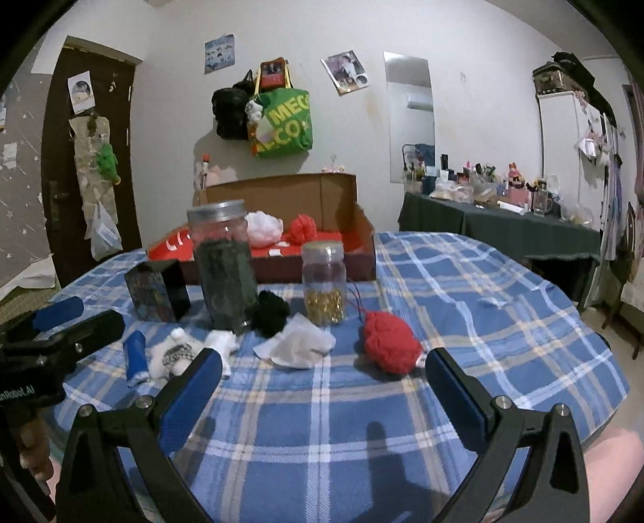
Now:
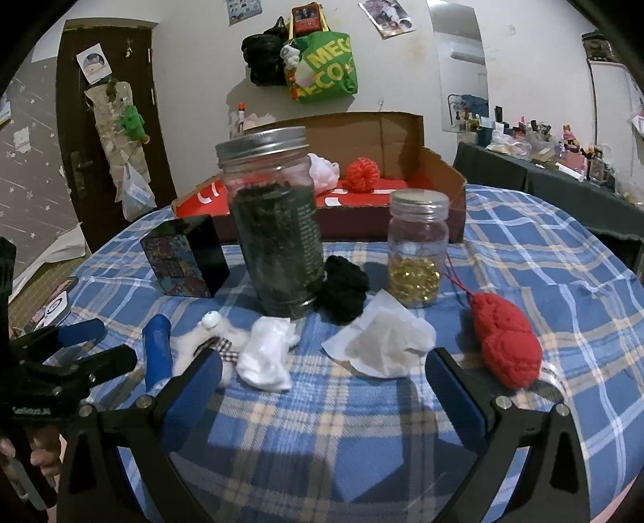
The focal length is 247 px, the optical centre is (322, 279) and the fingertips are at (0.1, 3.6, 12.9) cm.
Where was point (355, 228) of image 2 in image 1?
[286, 273]
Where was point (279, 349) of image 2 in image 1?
[223, 348]
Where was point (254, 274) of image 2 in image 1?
[210, 305]
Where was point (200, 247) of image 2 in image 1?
[170, 283]
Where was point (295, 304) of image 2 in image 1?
[237, 324]
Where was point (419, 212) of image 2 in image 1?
[322, 256]
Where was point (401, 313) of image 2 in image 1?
[310, 327]
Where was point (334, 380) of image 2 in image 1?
[260, 371]
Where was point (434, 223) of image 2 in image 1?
[333, 263]
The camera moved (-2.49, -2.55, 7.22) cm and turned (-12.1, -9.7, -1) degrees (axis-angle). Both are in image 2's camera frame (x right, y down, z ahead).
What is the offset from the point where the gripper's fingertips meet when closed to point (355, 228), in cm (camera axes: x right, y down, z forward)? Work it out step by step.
Same point in image 1: (286, 273)
Lens distortion: small
Corrected for the turn = (286, 273) rotated by (12.1, 9.7, 1) degrees = (328, 220)
Shift in x = 328 - 355 = -27 px
Pixels from centre = 328 - 322 = 6 px
Depth = (focal length * move right - pixels from centre * move ahead) / shift = (247 * (-2.49) - 6 * 7.22) / (-27) = (-615.03 - 43.32) / (-27) = -658.35 / (-27) = 24.4 cm
Right of the camera = (x - centre x) * depth / focal length = (355 - 322) * 24.4 / 247 = 3.3 cm
Down from the camera = (y - centre y) * depth / focal length = (228 - 279) * 24.4 / 247 = -5.0 cm
Offset = (right, down, depth) - fingertips = (3.3, -5.0, 24.4) - (0.1, 3.6, 12.9) = (3.2, -8.6, 11.5) cm
Would closing now pinch that exact spot? no
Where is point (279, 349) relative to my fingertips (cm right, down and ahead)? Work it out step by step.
Same point in image 1: (223, 348)
Lens distortion: too large to triangulate
Depth: about 13.6 cm
Right of the camera = (x - centre x) * depth / focal length = (279 - 322) * 13.6 / 247 = -2.4 cm
Down from the camera = (y - centre y) * depth / focal length = (349 - 279) * 13.6 / 247 = 3.9 cm
Offset = (right, down, depth) - fingertips = (-2.4, 3.9, 13.6) - (0.1, 3.6, 12.9) = (-2.5, 0.3, 0.7) cm
Would closing now pinch that exact spot? maybe
